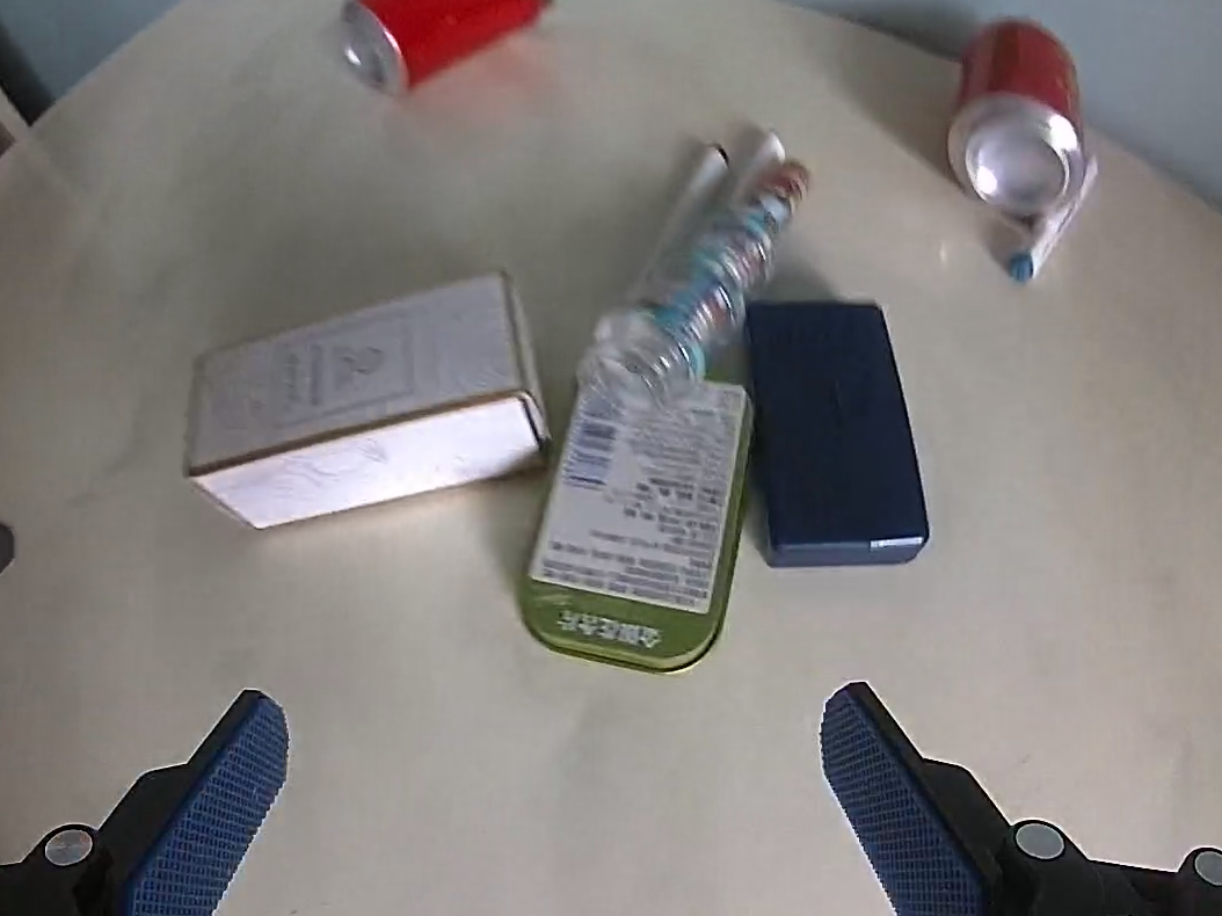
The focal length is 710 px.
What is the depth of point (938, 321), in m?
0.23
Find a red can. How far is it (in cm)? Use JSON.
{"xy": [437, 13], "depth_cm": 29.4}
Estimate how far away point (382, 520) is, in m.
0.23
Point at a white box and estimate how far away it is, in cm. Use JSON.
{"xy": [405, 395], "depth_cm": 19.4}
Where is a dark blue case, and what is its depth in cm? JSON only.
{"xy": [836, 458], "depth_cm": 20.1}
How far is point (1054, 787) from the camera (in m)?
0.17
